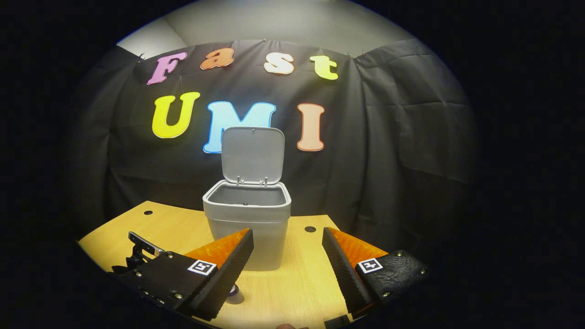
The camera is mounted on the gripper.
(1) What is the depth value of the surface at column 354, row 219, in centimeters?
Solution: 94.6
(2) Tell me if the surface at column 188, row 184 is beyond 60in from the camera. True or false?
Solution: False
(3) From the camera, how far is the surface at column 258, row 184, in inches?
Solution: 19.1
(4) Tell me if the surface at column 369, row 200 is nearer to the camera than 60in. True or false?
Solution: True
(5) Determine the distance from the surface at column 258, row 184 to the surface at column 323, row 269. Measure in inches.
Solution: 16.0
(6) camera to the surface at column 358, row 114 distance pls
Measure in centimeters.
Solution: 83.2
